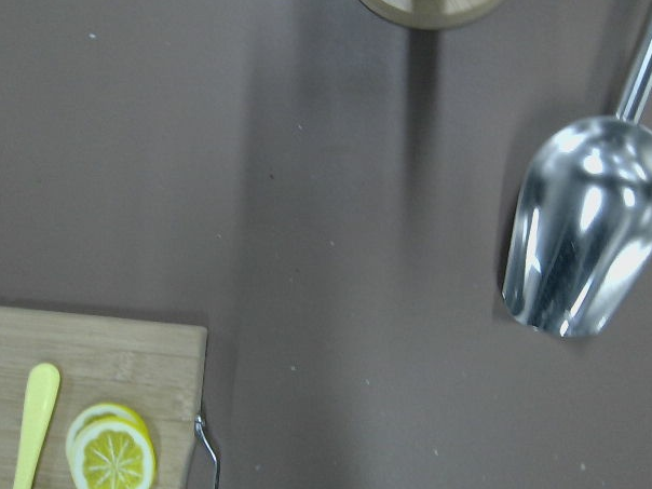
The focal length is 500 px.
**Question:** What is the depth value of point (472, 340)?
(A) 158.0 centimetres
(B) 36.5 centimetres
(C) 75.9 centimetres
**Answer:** B

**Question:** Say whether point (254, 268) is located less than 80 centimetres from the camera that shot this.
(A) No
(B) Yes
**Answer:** B

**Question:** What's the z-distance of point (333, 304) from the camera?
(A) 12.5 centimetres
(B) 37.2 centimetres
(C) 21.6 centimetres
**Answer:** B

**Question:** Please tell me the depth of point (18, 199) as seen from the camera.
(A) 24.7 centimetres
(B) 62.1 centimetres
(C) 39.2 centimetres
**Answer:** C

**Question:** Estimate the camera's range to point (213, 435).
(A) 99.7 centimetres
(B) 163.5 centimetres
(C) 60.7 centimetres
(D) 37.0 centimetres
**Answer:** D

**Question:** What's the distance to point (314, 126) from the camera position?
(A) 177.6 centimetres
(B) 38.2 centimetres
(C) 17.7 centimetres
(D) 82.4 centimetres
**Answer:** B

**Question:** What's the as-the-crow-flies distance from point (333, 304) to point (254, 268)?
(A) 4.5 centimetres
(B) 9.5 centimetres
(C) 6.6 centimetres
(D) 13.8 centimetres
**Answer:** C

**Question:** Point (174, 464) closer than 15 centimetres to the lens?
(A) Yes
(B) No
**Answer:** B

